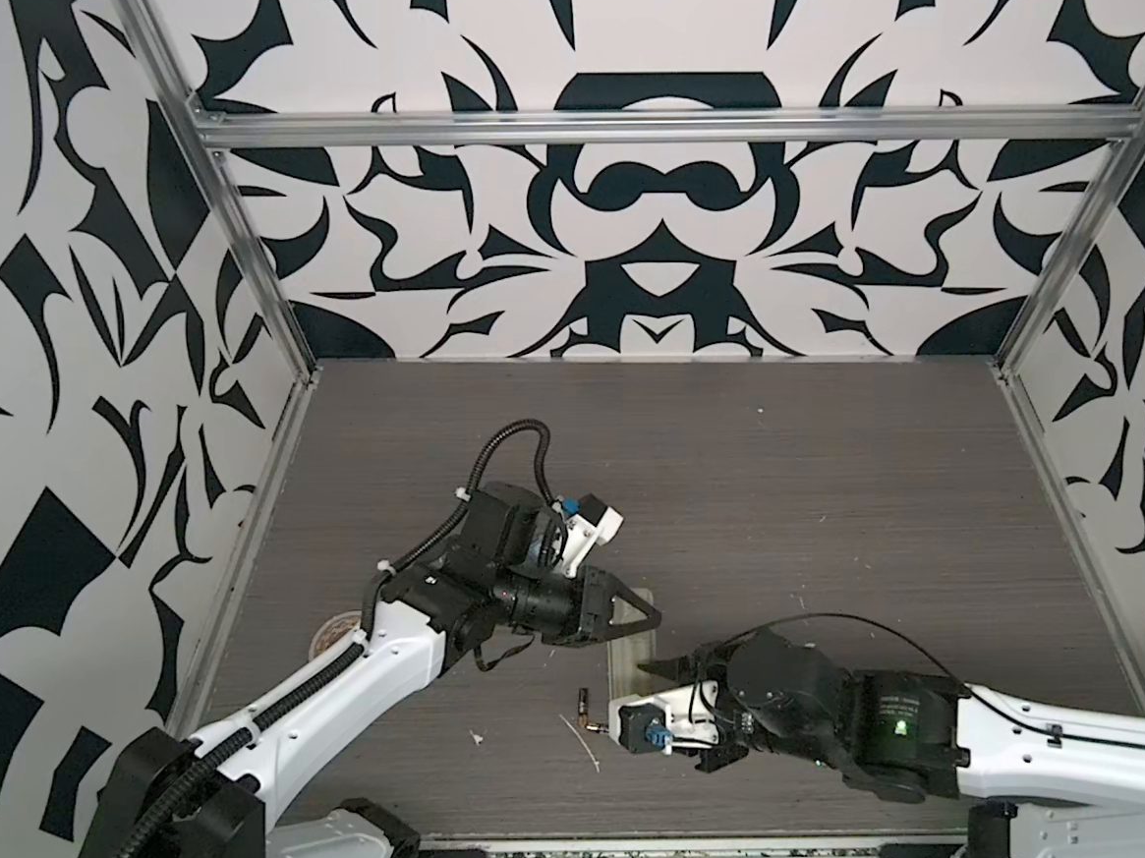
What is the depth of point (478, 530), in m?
0.646
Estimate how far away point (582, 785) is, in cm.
82.3
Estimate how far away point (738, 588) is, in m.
0.973
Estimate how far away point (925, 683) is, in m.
0.539
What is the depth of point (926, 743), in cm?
51.2
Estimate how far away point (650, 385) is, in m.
1.238
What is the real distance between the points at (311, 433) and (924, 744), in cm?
100.5
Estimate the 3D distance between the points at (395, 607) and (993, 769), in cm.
44.0
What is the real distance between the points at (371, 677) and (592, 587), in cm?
23.4
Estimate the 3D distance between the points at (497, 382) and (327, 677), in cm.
77.6
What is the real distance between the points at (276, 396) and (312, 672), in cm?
85.0
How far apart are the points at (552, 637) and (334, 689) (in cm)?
25.9
